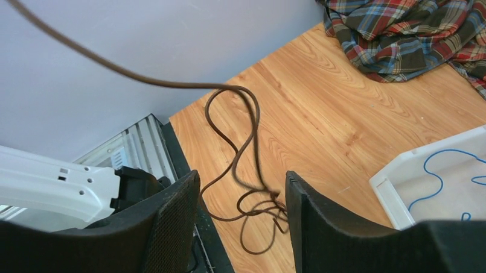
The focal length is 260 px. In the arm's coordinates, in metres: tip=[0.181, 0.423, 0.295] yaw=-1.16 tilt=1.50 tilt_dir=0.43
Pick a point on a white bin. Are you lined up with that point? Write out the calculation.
White bin: pixel (402, 183)
Going straight down, the gripper lands at: (307, 268)
Error right in the image ≈ 0.155 m
Error up in the image ≈ 0.107 m
Image right, in the arm's axes = (cos(yaw), sin(yaw)) = (cos(-1.16), sin(-1.16)) = (0.399, -0.917)
Image up, in the arm's axes = (-sin(yaw), cos(yaw)) = (0.917, 0.399)
Move = error right * image right + error up * image up = 0.155 * (0.399, -0.917) + 0.107 * (0.917, 0.399) = (0.160, -0.099) m
Goal = tip + move = (0.181, 0.423) + (0.160, -0.099) = (0.341, 0.324) m
Distance to move = sqrt(0.160^2 + (-0.099)^2) = 0.188 m
Lined up (within 0.02 m)? 0.188 >= 0.02, so no
